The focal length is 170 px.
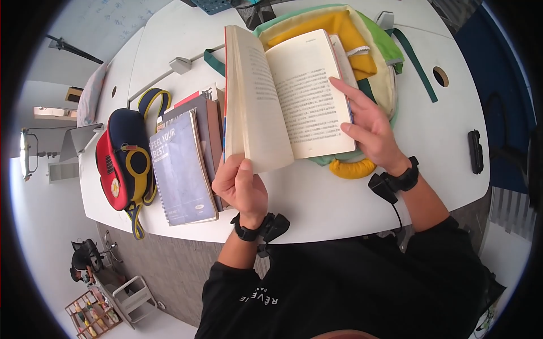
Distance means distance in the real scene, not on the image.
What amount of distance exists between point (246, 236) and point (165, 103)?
43.6cm

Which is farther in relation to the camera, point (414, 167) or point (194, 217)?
point (194, 217)

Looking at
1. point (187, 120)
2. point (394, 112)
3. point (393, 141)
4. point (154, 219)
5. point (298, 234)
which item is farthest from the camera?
point (154, 219)

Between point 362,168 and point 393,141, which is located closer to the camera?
point 393,141

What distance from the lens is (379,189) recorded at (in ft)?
0.862

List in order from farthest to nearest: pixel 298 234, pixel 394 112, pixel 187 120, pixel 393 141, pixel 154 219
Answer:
pixel 154 219
pixel 298 234
pixel 187 120
pixel 394 112
pixel 393 141

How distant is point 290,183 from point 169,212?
0.261m

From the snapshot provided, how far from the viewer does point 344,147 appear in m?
0.250

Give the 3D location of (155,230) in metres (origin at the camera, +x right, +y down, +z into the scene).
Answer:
(-0.417, 0.209, 0.455)

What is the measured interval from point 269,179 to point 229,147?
0.483 feet

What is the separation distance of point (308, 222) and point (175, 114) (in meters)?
0.347

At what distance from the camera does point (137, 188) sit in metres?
0.373

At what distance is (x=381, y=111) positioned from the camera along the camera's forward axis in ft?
0.666

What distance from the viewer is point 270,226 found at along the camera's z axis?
291mm

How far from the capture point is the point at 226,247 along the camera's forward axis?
32.9 centimetres

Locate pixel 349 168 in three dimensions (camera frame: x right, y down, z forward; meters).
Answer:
(0.124, 0.000, 0.282)

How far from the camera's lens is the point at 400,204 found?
288 mm

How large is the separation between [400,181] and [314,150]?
0.524 feet

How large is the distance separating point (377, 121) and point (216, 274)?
0.422 meters

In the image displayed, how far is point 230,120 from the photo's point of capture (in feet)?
0.657

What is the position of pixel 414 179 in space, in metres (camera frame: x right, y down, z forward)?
(0.222, 0.017, 0.217)

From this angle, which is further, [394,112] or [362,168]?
[362,168]

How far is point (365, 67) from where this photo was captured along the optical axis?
243mm
